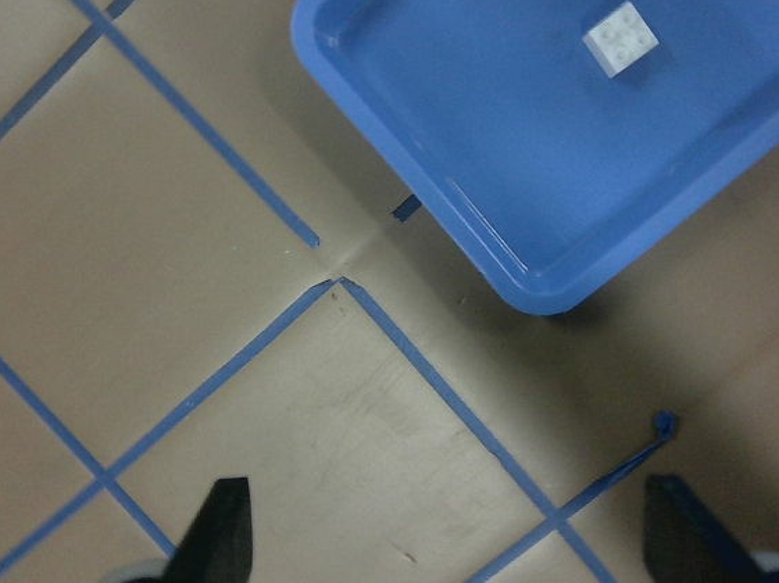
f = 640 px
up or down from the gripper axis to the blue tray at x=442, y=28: up
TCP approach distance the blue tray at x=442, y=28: 0.30 m
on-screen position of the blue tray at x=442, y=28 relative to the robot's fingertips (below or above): above
